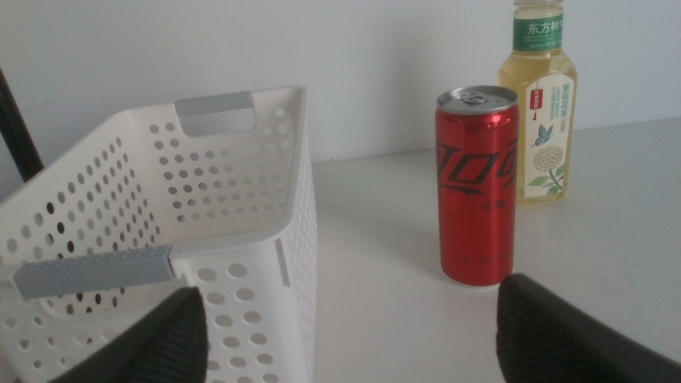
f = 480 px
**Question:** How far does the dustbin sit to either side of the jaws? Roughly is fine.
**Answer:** 7 inches to the left

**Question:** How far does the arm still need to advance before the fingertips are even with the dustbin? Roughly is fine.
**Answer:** Approx. 14 inches

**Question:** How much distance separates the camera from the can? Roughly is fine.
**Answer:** Approx. 13 inches

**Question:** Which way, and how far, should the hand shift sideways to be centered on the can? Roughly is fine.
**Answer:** 3 inches to the right

